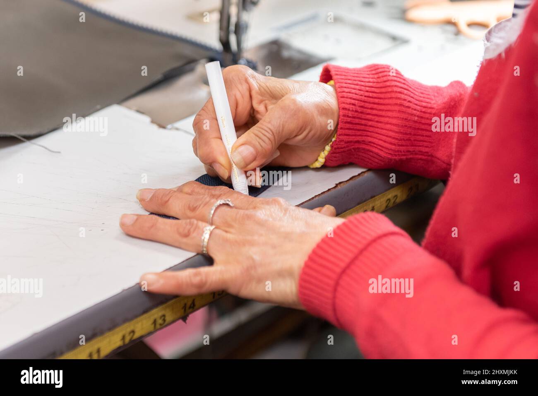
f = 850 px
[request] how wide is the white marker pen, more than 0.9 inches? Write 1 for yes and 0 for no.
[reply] 0
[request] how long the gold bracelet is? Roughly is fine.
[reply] 3 inches
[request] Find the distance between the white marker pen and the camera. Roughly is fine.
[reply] 26 inches
